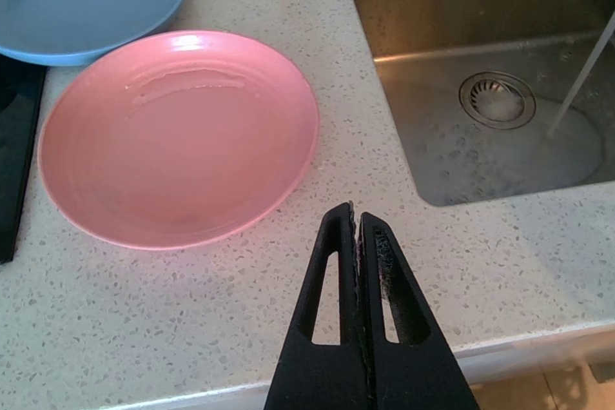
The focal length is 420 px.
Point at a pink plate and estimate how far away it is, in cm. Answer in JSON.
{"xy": [178, 138], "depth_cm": 34.0}
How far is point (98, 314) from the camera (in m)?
0.270
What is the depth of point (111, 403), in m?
0.247
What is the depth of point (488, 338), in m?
0.256
